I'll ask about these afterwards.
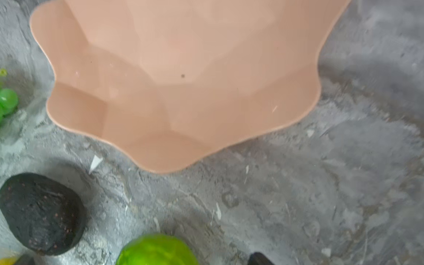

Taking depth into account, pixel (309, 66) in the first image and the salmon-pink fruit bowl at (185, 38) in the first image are 0.117 m apart.
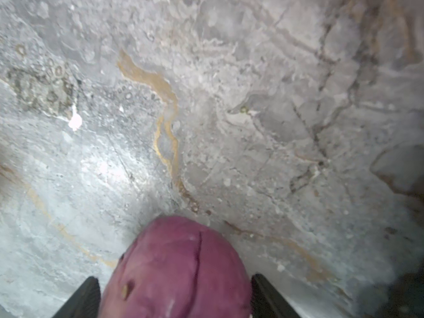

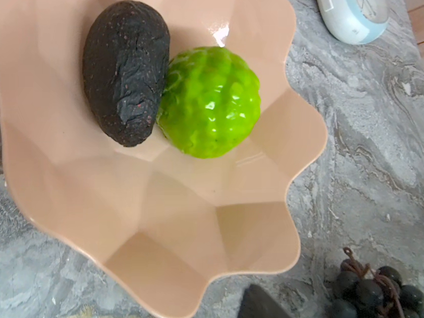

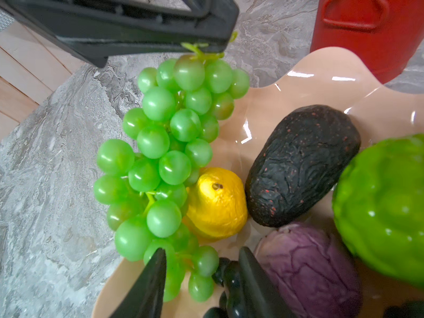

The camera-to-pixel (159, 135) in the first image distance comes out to 0.184 m.
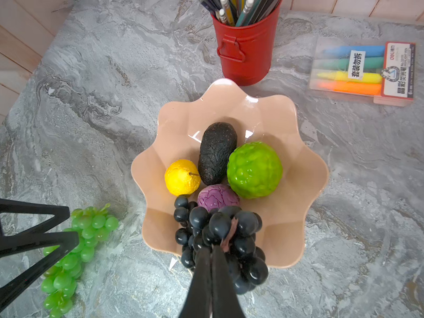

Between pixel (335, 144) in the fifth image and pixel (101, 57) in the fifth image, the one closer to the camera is pixel (335, 144) in the fifth image.
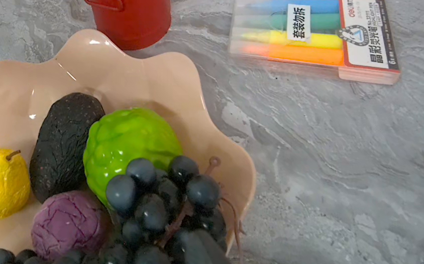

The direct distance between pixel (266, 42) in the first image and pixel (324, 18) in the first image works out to 0.043 m.
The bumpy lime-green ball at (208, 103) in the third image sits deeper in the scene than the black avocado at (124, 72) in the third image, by 0.031 m.
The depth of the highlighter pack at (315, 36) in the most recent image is 0.369 m.
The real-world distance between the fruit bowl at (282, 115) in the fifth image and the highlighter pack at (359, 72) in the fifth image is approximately 0.150 m.
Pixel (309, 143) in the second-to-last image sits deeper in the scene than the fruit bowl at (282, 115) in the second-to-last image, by 0.039 m.
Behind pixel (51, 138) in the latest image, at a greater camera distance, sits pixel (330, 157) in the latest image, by 0.078 m.
